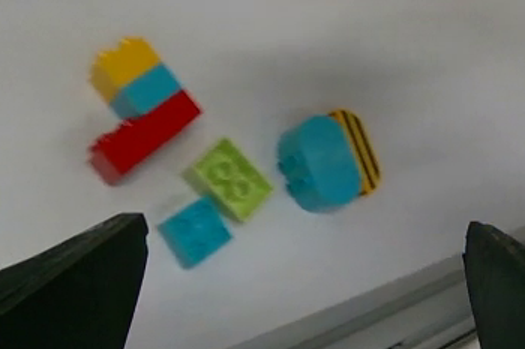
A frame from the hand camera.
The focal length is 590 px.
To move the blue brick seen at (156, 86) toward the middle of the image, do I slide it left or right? right
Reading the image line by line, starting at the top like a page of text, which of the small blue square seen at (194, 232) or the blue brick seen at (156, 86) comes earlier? the blue brick
